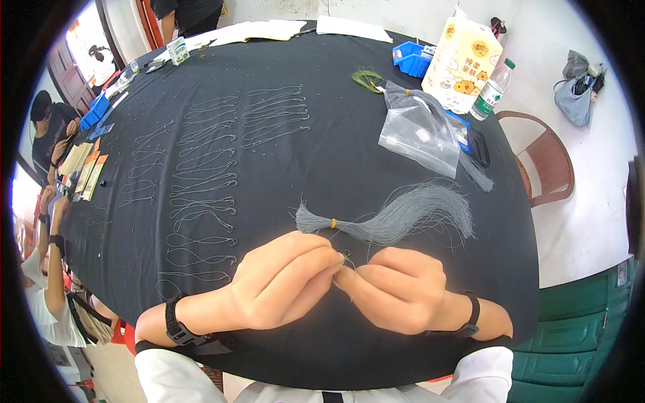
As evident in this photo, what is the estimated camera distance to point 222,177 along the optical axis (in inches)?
12.20

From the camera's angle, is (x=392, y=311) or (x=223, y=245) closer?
(x=392, y=311)

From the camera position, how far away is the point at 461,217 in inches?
12.62

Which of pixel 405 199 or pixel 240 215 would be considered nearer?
pixel 240 215

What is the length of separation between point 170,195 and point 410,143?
1.425ft

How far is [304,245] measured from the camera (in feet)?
0.42

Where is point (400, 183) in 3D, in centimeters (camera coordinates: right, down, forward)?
(12.3, -4.1, 33.6)

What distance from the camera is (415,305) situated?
119 millimetres

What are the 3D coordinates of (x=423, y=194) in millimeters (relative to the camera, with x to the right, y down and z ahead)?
(164, -23, 331)

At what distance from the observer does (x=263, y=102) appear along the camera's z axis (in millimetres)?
382

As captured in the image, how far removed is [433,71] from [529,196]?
877mm

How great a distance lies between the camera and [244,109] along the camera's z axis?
371mm

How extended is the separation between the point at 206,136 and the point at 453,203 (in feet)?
1.60

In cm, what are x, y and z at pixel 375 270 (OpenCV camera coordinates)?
(3.2, 4.4, 13.8)

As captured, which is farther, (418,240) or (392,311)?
(418,240)

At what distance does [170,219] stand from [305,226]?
233 millimetres

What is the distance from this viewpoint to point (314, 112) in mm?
380

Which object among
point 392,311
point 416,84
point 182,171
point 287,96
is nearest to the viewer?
point 392,311

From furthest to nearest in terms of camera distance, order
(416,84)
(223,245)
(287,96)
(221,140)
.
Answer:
(416,84) > (287,96) > (221,140) > (223,245)

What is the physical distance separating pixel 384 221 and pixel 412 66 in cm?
45.6

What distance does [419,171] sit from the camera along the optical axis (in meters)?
0.35

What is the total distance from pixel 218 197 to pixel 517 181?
0.68 metres

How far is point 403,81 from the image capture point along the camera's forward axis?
46.9 centimetres
